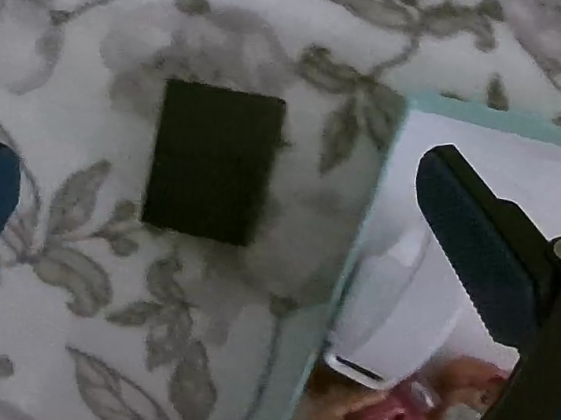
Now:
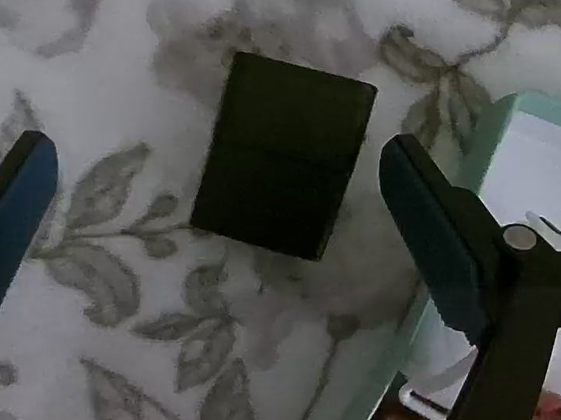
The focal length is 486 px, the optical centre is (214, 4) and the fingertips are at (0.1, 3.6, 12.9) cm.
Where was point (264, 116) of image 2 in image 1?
[195, 130]
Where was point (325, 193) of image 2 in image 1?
[251, 190]
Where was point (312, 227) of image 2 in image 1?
[242, 219]
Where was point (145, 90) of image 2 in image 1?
[104, 116]
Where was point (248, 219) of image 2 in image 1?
[189, 216]
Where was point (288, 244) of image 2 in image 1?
[219, 232]
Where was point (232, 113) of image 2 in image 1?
[168, 130]
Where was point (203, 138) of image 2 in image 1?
[149, 152]
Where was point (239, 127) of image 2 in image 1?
[175, 141]
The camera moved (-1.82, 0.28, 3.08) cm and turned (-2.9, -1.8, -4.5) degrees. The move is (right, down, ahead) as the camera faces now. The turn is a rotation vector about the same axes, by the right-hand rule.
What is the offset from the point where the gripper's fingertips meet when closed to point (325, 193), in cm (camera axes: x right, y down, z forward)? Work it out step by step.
In image 1: (251, 190)
Lens distortion: too large to triangulate
Depth ≈ 11.7 cm
Right of the camera ≈ 2.9 cm
Down from the camera ≈ 4.9 cm
From the fingertips = (right, down, depth) − fingertips = (2.9, 4.9, 11.7) − (0.1, 3.6, 12.9) = (2.8, 1.3, -1.2) cm
Would closing now pinch that exact spot? maybe
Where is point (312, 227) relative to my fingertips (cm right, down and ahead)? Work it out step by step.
In image 1: (242, 219)
Lens distortion: too large to triangulate
Depth ≈ 11.4 cm
Right of the camera ≈ 2.5 cm
Down from the camera ≈ 5.8 cm
From the fingertips = (right, down, depth) − fingertips = (2.5, 5.8, 11.4) − (0.1, 3.6, 12.9) = (2.4, 2.2, -1.5) cm
Would closing now pinch that exact spot? maybe
